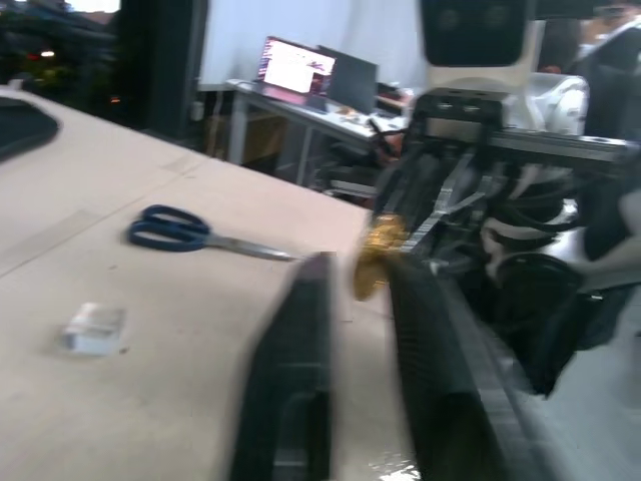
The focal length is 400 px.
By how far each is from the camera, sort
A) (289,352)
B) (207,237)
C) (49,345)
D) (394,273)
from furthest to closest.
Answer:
1. (207,237)
2. (49,345)
3. (394,273)
4. (289,352)

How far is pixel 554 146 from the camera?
151 mm

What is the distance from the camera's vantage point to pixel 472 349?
6.3cm

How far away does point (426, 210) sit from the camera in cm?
14.5

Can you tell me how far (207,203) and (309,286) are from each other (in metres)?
0.436

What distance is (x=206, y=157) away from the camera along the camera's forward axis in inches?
24.76

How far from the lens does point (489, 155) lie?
148 millimetres

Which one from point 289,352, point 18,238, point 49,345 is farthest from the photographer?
point 18,238

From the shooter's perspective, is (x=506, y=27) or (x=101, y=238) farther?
(x=101, y=238)

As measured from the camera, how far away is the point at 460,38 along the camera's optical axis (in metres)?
0.146

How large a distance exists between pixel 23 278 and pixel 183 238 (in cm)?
14.4

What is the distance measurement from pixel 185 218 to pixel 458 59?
355mm

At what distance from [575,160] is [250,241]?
1.121 feet

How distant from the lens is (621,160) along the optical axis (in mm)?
148

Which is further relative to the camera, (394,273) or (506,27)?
(506,27)

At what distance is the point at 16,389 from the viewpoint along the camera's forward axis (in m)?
0.224

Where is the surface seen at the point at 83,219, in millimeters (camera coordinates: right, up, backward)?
(-235, 22, -386)

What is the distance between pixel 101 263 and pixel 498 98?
330 millimetres

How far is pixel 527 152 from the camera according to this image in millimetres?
154

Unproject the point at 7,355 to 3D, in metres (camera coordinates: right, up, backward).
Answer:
(-0.195, -0.070, -0.241)

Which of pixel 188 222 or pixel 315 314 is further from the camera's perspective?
pixel 188 222

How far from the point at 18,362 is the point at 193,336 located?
0.108 metres

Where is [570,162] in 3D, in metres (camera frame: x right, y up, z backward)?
(0.097, 0.031, -0.152)
